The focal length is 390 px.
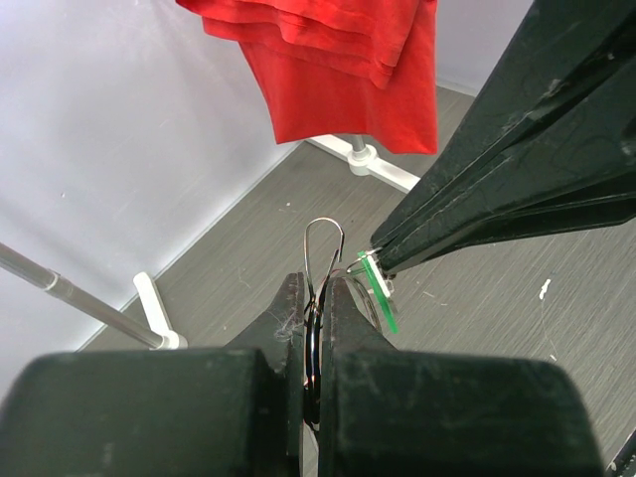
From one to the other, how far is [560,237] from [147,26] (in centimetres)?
68.0

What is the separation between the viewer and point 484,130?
90mm

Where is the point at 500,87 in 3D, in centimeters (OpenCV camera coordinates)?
(4.0, -3.4, 8.5)

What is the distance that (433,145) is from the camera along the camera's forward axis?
1.882 feet

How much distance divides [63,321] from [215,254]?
0.999 ft

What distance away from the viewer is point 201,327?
676 mm

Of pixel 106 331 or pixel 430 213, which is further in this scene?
pixel 106 331

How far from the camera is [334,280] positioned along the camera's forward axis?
136mm

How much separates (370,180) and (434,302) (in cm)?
27.1

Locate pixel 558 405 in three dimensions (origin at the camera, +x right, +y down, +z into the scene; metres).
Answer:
(0.020, 0.014, 0.033)

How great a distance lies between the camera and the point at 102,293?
74.6cm

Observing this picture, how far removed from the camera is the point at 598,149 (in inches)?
2.86

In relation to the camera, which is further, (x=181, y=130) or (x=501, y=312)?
(x=181, y=130)

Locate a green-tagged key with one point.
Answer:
(380, 292)

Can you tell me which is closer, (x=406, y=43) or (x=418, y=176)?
(x=406, y=43)

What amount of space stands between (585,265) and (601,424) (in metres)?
0.197

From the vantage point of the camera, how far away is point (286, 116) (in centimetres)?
64.1

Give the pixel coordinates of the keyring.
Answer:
[323,235]

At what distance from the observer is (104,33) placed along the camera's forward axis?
0.551 metres
